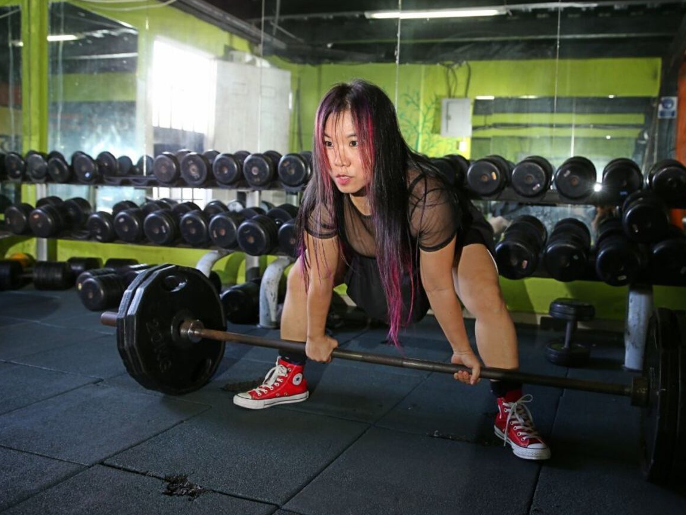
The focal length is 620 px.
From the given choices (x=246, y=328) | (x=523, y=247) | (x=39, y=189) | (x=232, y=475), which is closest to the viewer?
(x=232, y=475)

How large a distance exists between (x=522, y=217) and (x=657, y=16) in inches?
113

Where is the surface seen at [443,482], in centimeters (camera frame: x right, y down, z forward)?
(25, 56, 153)

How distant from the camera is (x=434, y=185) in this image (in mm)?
1545

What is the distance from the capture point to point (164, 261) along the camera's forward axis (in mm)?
4628

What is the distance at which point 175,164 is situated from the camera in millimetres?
3769

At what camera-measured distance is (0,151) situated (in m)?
4.84

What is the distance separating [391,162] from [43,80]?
4.27 m

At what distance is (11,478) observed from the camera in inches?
57.2

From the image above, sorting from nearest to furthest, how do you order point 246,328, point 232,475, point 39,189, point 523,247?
1. point 232,475
2. point 523,247
3. point 246,328
4. point 39,189

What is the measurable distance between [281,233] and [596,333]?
1.84 meters

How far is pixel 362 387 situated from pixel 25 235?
2.97 m

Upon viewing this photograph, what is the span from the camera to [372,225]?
162 centimetres

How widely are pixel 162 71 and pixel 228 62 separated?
21.0 inches

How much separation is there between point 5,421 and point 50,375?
0.49m

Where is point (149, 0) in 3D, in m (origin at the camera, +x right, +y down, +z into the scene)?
(-1.50, -1.99, 4.80)

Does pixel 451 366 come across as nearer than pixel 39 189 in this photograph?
Yes

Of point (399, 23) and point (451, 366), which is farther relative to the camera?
point (399, 23)

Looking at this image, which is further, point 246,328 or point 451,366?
point 246,328

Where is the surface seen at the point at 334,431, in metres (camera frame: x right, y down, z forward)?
(-0.02, 0.52, 1.85)

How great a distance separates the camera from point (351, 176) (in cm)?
146

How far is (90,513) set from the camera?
131 cm

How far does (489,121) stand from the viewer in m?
4.68
